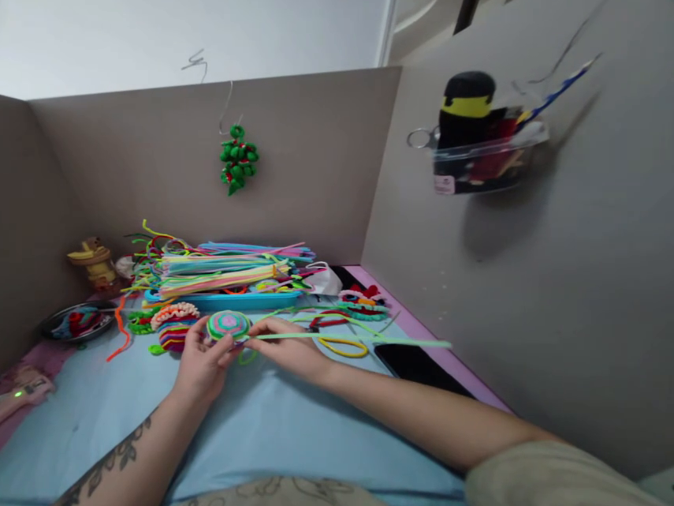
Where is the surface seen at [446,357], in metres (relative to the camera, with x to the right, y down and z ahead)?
(0.167, 0.232, 0.508)

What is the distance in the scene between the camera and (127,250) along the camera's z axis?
603 millimetres

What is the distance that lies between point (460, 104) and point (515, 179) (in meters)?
0.128

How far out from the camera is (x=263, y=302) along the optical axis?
53.2 cm

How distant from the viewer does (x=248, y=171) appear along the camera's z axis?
0.496 metres

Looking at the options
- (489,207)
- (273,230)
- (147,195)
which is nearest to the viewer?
(489,207)

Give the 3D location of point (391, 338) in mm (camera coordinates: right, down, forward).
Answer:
(92, 215, 539)

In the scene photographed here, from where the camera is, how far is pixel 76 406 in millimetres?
253

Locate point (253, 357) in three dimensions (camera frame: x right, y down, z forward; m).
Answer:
(-0.141, 0.244, 0.410)

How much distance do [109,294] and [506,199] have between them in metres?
0.813

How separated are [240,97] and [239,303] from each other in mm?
595

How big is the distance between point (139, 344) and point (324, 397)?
35.0cm

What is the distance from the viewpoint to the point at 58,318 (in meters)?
0.349

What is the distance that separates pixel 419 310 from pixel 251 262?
0.374 m

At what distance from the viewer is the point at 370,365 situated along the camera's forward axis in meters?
0.458

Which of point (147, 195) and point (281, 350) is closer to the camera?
point (281, 350)

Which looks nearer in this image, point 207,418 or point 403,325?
point 207,418

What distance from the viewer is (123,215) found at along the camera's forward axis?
1.723 ft

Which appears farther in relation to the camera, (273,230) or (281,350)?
(273,230)

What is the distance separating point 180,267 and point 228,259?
11.6 centimetres

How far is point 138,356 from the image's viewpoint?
357 millimetres

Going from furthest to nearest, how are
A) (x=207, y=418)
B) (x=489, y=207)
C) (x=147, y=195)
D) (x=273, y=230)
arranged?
(x=273, y=230) > (x=147, y=195) > (x=489, y=207) > (x=207, y=418)

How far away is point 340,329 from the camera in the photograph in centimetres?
53.5
